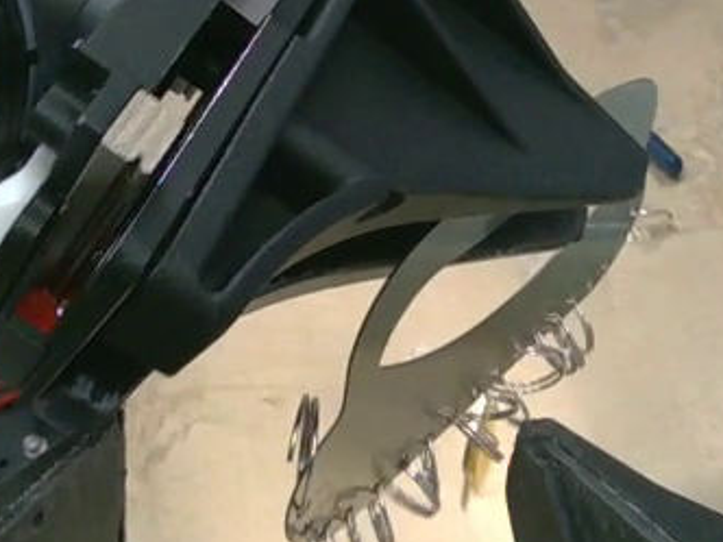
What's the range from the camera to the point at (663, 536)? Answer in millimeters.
90 millimeters
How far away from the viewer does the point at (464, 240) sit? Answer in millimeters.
187 millimeters
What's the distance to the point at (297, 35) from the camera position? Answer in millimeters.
139 millimeters
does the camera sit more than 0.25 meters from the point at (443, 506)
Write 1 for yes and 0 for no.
1
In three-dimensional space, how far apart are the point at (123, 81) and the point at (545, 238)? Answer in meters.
0.113 meters
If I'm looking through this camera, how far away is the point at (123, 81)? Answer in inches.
4.4 inches
